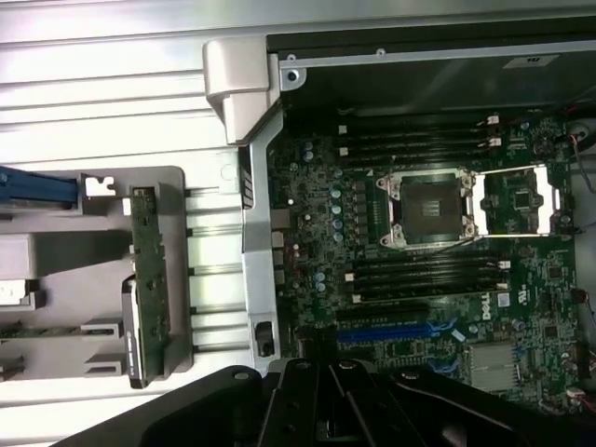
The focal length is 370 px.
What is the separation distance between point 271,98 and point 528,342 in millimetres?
344

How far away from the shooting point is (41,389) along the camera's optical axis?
0.371m

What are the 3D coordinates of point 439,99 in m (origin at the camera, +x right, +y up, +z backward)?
(0.123, 0.112, -0.317)

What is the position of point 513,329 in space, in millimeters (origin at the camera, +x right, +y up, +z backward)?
(214, -100, -359)

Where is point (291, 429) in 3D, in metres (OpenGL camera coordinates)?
(-0.001, -0.041, -0.075)

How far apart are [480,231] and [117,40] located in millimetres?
402

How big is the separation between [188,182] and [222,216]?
1.90 inches

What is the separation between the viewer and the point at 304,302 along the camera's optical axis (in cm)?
35.5

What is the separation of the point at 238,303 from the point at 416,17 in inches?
13.37

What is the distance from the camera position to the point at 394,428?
0.074 meters

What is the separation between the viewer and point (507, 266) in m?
0.350

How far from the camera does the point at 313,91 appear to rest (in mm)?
269

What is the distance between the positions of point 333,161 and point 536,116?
20.5 centimetres

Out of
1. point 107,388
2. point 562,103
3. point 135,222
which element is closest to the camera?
point 135,222

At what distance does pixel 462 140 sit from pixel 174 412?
0.351m

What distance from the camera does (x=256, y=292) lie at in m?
0.203

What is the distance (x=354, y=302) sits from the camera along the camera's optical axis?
33.6cm

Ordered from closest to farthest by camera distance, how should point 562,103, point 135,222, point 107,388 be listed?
point 135,222, point 562,103, point 107,388

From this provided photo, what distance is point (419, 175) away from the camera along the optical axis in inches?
13.91

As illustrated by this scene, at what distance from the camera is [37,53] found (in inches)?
14.31

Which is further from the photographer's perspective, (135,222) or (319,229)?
(319,229)
